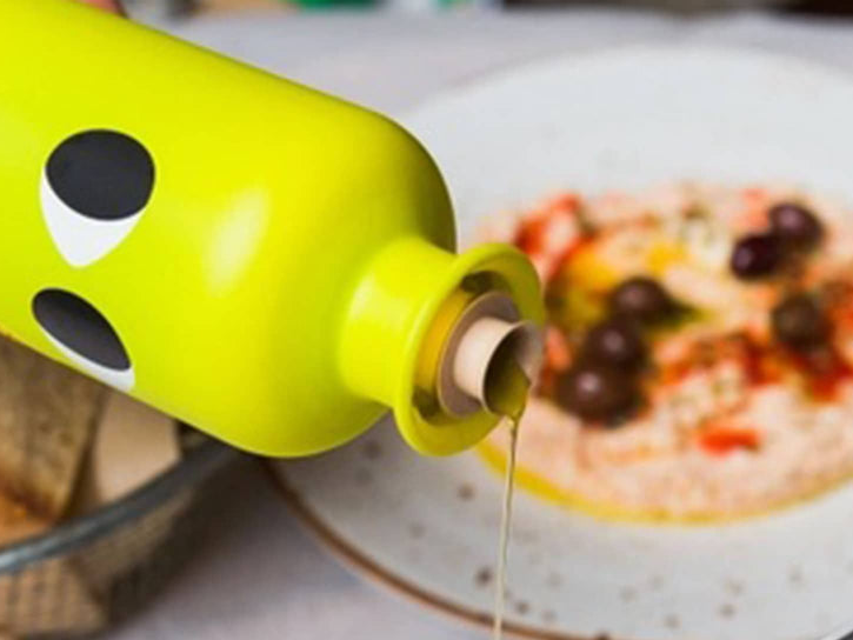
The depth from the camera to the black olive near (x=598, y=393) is 769 mm.
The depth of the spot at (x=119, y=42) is 514 mm.
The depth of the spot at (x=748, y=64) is 860 mm.
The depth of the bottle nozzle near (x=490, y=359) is 498 mm.
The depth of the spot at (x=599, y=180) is 847 mm.
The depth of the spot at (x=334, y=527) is 703 mm.
